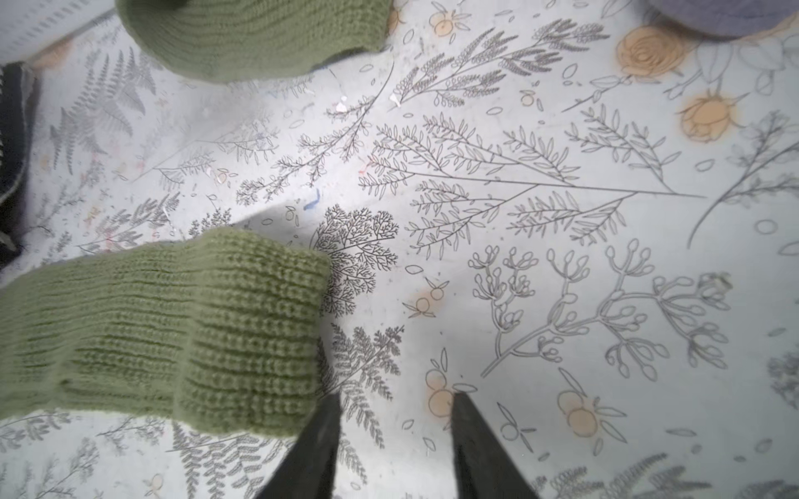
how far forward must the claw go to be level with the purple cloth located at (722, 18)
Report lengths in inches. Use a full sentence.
The approach depth from the fingertips to the purple cloth located at (722, 18) is about 3.0 in.
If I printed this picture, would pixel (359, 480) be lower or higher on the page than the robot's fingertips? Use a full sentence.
Pixel (359, 480) is lower in the picture.
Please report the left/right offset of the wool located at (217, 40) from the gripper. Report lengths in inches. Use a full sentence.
Measured left/right from the fingertips, the wool located at (217, 40) sits 5.4 in left.
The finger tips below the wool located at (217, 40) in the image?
Yes.
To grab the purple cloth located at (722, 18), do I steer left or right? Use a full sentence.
The lateral correction needed for the purple cloth located at (722, 18) is to the right.
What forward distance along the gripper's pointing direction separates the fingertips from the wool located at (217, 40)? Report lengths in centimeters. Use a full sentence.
The wool located at (217, 40) lies ahead of the gripper tips, along the gripper axis, by 19.2 cm.
